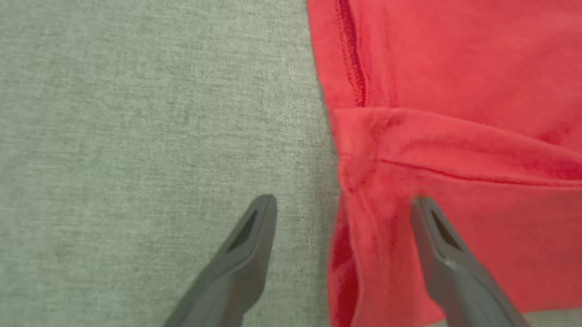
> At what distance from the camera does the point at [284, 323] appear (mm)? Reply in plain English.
The camera is separated from the point at [284, 323] by 105 mm.
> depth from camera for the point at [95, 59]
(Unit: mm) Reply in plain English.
Looking through the camera, the point at [95, 59] is about 131 mm away.
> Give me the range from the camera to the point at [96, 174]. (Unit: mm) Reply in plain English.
Looking through the camera, the point at [96, 174] is about 116 mm away.
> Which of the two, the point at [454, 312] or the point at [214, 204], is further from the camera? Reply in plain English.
Of the point at [454, 312] and the point at [214, 204], the more remote from the camera is the point at [214, 204].
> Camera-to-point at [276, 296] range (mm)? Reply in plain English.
The estimated depth of the point at [276, 296] from the camera is 107 mm.
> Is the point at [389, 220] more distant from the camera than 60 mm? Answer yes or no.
Yes.
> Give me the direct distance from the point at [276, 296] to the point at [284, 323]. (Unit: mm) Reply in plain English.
The distance from the point at [276, 296] to the point at [284, 323] is 9 mm.
